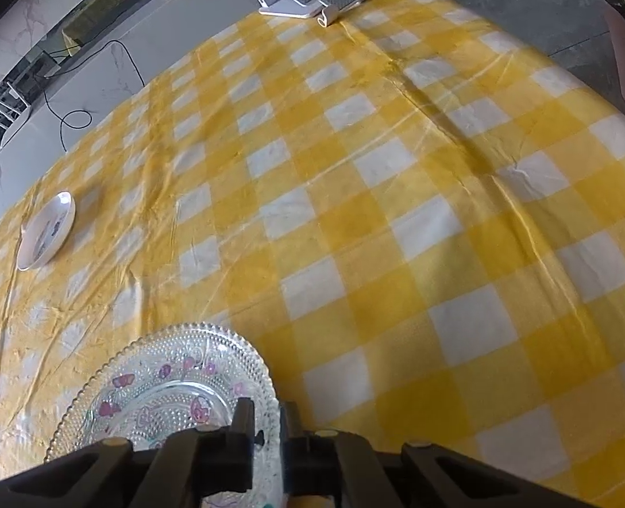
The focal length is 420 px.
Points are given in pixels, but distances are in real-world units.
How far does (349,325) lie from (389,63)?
7.86 inches

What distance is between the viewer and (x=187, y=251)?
27.9cm

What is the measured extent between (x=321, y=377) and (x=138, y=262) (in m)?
0.179

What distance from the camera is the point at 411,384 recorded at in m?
0.167

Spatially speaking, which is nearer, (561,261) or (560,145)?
(561,261)

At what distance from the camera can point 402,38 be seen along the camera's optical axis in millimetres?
307

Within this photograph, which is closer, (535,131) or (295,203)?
(535,131)

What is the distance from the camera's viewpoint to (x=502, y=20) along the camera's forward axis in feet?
3.011

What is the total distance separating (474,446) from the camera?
14.4cm

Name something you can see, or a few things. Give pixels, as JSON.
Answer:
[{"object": "glass plate", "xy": [172, 383]}]

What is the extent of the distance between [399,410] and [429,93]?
195mm

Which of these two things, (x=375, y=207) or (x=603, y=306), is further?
(x=375, y=207)

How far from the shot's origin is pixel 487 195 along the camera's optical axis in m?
0.198

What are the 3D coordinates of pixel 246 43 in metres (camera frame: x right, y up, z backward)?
(-0.065, 0.230, -0.425)

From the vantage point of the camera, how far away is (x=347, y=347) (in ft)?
0.626

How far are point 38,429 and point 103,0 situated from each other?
1712 millimetres

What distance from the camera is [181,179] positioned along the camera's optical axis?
1.080 ft

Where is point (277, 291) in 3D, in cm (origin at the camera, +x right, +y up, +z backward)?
(-1.9, -1.9, -22.7)
